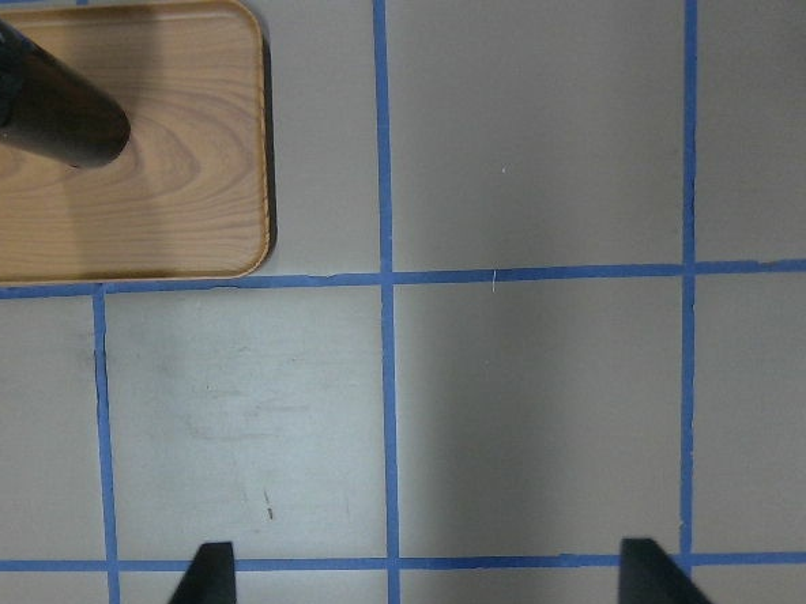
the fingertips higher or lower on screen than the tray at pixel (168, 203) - Lower
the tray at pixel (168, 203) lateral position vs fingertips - Left: 18.2 cm
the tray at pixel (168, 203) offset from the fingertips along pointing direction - 37.3 cm
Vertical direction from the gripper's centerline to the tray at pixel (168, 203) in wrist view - Up
